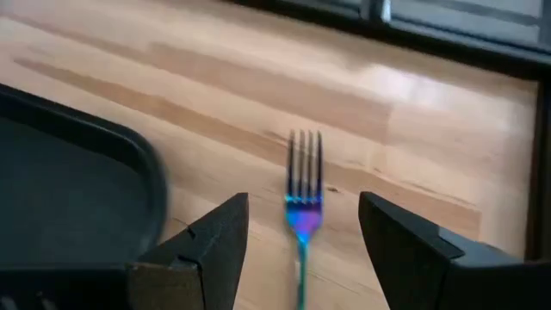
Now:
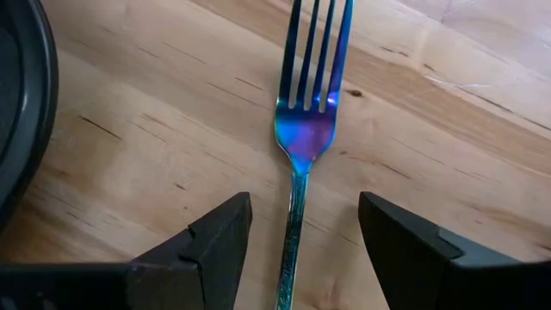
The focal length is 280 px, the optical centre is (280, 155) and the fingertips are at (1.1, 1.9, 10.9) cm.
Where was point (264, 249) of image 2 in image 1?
[284, 294]
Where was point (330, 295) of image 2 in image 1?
out of view
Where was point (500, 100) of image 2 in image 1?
[427, 185]
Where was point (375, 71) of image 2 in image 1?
[344, 176]
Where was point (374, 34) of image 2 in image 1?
[340, 154]
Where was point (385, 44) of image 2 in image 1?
[348, 159]
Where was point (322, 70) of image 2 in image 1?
[311, 178]
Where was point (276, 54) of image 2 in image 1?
[283, 172]
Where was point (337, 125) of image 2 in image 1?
[324, 210]
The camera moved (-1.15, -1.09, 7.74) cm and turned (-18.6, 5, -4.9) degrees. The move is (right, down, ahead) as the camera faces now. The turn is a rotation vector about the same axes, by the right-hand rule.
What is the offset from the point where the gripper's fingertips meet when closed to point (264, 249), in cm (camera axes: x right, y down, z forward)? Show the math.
Match in image 1: (284, 294)
Lens distortion: small
Without the rotation = (284, 294) rotated by (18.6, -5, 4.9) degrees = (253, 193)
Shift in y = 193 - 249 = -56 px
Pixels from centre = 193 - 155 = 38 px
Depth = (focal length × move down - pixels from centre × move ahead) / shift = (280 × (-1.09) - 38 × 7.74) / (-56) = (-305.2 - 294.12) / (-56) = -599.32 / (-56) = 10.7 cm
Right of the camera = (x - centre x) × depth / focal length = (264 - 280) × 10.7 / 280 = -0.6 cm
Down from the camera = (y - centre y) × depth / focal length = (249 - 155) × 10.7 / 280 = 3.6 cm
Offset = (right, down, depth) - fingertips = (-0.6, 3.6, 10.7) - (1.1, 1.9, 10.9) = (-1.7, 1.7, -0.2) cm
Between the fingers? maybe
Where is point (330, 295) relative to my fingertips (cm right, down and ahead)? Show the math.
Match in image 1: out of view, so can't triangulate
Estimated depth ≈ 10.9 cm
Right of the camera = (x - centre x) × depth / focal length = (330 - 280) × 10.9 / 280 = 1.9 cm
Down from the camera = (y - centre y) × depth / focal length = (295 - 155) × 10.9 / 280 = 5.5 cm
Offset = (right, down, depth) - fingertips = (1.9, 5.5, 10.9) - (1.1, 1.9, 10.9) = (0.8, 3.6, 0.0) cm
Between the fingers? no
